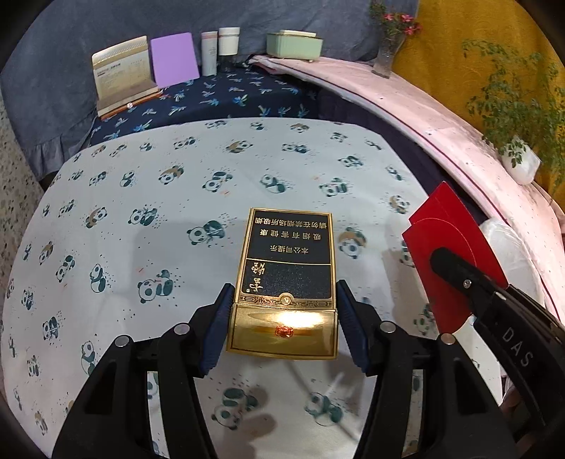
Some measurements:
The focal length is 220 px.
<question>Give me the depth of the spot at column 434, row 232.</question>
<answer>0.135 metres</answer>
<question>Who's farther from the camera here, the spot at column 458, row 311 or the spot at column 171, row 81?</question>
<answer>the spot at column 171, row 81</answer>
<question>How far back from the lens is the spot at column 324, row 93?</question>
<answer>0.626 metres</answer>
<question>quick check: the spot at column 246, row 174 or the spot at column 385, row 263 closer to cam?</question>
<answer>the spot at column 385, row 263</answer>
